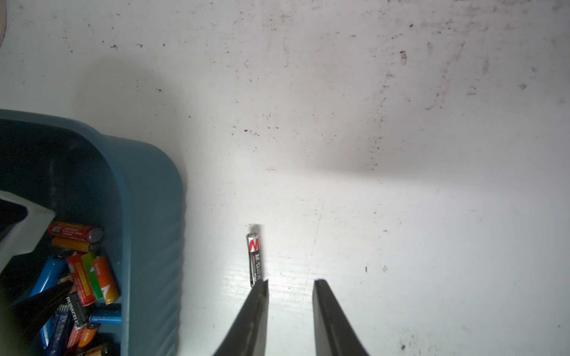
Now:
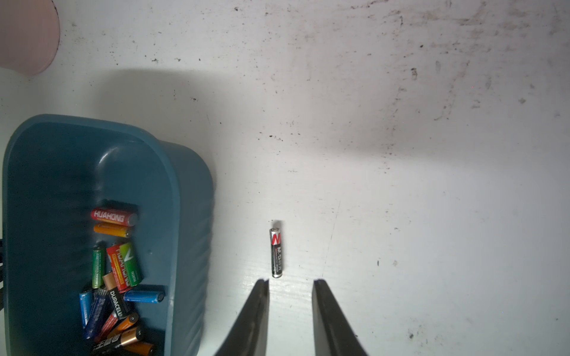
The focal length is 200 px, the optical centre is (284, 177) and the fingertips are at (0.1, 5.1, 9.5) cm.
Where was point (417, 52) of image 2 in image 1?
[407, 32]
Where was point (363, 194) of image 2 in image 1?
[349, 194]
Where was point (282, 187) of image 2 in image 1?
[259, 187]
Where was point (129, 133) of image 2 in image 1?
[66, 128]
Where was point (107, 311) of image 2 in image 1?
[70, 327]
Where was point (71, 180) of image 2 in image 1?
[17, 187]
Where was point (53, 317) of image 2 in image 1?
out of view
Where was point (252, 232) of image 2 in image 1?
[228, 237]
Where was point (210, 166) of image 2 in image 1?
[179, 165]
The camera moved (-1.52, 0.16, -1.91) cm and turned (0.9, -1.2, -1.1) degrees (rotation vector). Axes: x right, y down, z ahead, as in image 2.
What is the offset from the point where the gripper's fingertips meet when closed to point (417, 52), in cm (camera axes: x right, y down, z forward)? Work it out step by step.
In image 1: (407, 32)
Lens distortion: small
Corrected for the turn = (407, 32) rotated by (-0.9, 1.2, 1.1) degrees = (414, 37)
Disparity in y = 37 - 52 = -15 px
Pixels from centre = 37 - 177 = -140 px
Depth = (focal length * move down - pixels from centre * move ahead) / disparity = (200 * 0.16 - (-140) * (-1.91)) / (-15) = (32 - 267.4) / (-15) = -235.4 / (-15) = 15.7 cm
Right of the camera ≈ 10.5 cm
Down from the camera ≈ -9.2 cm
From the fingertips = (right, down, depth) - fingertips = (10.5, -9.2, 15.7) - (0.1, 5.1, 9.5) = (10.4, -14.3, 6.2) cm
Between the fingers? no
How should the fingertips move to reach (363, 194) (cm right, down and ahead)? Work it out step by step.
In image 1: (349, 194)
Lens distortion: small
Corrected for the turn = (349, 194) rotated by (-0.9, 1.2, 1.1) degrees = (353, 199)
Disparity in x = 353 - 363 = -10 px
Pixels from centre = 353 - 284 = 69 px
Depth = (focal length * move right - pixels from centre * move ahead) / disparity = (200 * (-1.52) - 69 * (-1.91)) / (-10) = (-304 - (-131.79)) / (-10) = -172.21 / (-10) = 17.2 cm
Right of the camera = (x - centre x) * depth / focal length = (363 - 284) * 17.2 / 200 = 6.8 cm
Down from the camera = (y - centre y) * depth / focal length = (194 - 177) * 17.2 / 200 = 1.5 cm
From the fingertips = (right, down, depth) - fingertips = (6.8, 1.5, 17.2) - (0.1, 5.1, 9.5) = (6.7, -3.6, 7.7) cm
Between the fingers? no
